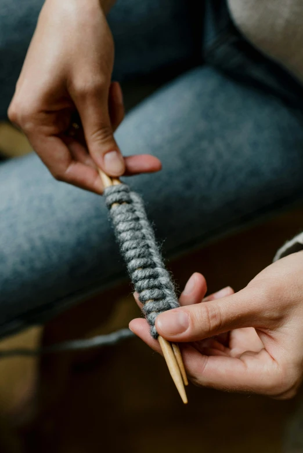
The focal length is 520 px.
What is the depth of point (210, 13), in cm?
38.8
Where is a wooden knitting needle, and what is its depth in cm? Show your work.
Location: (164, 344)
Edge pixels: (98, 168), (187, 401)
Span in pixels = √((187 − 98)² + (401 − 168)²) = 249 px
Real span ≈ 13.5 cm
Depth = focal length × real span ÷ span in pixels = 520 × 13.5 ÷ 249 = 28.2 cm
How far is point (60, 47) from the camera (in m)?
0.313
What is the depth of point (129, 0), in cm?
39.6
